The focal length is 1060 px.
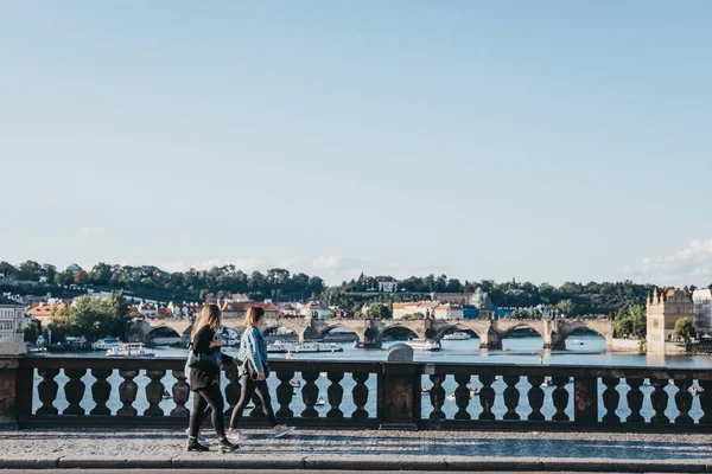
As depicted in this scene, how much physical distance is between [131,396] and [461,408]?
4203 millimetres

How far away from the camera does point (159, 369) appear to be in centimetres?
1350

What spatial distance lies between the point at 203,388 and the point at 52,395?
113 inches

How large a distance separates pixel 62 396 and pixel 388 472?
5159 cm

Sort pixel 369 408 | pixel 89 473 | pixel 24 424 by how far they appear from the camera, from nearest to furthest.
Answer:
pixel 89 473 → pixel 24 424 → pixel 369 408

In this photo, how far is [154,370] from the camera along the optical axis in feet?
44.3

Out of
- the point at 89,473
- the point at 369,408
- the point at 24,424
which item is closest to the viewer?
the point at 89,473

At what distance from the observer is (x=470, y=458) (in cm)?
1111

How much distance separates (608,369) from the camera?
13.5 metres

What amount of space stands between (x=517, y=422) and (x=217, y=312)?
413 cm

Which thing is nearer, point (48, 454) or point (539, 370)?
point (48, 454)

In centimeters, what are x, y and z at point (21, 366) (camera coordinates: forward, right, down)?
(1332, -419, 163)

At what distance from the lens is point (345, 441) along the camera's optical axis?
40.3 feet

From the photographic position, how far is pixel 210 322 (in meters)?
11.7

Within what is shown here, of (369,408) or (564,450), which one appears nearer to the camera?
(564,450)

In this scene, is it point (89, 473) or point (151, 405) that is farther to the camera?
point (151, 405)

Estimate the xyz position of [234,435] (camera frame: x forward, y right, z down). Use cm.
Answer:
(1238, -142, 232)

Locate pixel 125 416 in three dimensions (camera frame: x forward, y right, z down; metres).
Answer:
(13.32, -2.90, 2.26)

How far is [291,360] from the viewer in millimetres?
13375

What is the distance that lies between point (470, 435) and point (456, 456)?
67.8 inches

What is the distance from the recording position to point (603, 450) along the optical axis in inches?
464

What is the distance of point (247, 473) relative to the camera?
1063cm

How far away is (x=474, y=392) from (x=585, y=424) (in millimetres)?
43958
